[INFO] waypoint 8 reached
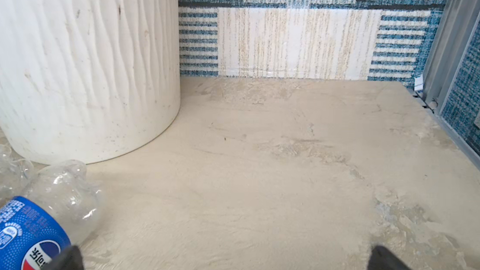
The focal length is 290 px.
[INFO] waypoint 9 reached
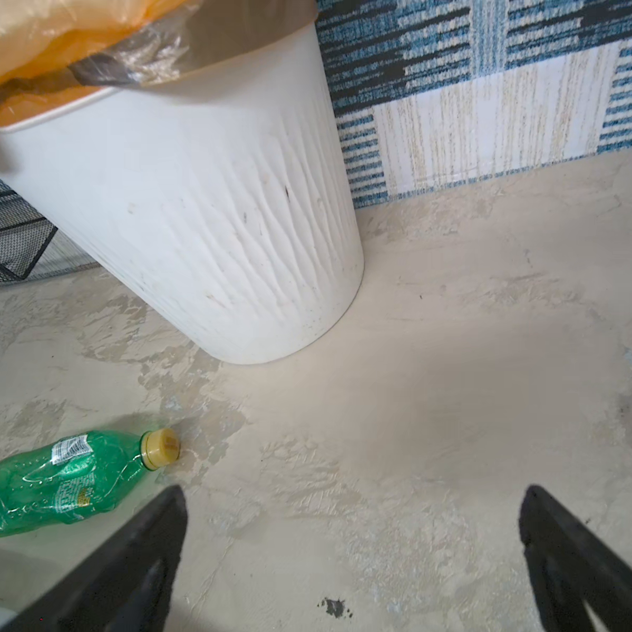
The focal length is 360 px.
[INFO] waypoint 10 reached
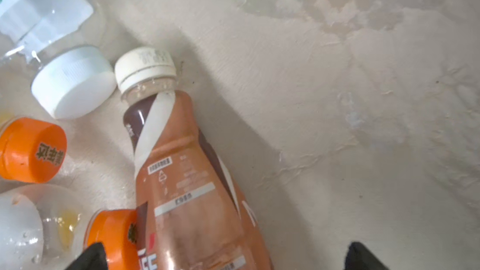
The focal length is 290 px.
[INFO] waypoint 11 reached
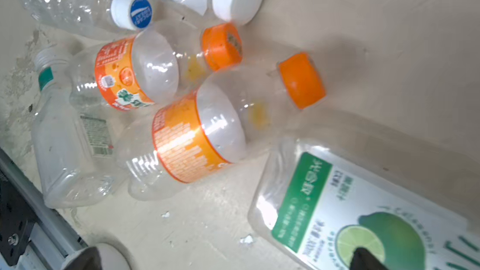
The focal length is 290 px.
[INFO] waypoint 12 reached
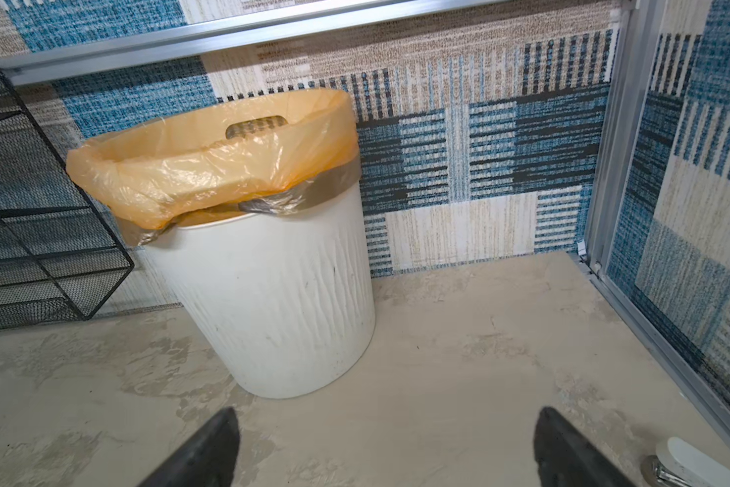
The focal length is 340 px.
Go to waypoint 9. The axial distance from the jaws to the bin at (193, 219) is 166 mm.
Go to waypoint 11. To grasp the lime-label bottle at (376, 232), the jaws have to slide right.
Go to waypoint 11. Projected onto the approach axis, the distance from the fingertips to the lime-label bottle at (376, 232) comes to 42 mm.
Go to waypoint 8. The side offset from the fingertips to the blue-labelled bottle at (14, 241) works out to 136 mm to the left.
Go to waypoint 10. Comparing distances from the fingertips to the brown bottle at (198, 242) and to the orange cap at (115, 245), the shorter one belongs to the brown bottle.
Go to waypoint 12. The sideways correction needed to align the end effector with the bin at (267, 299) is 116 mm to the left.
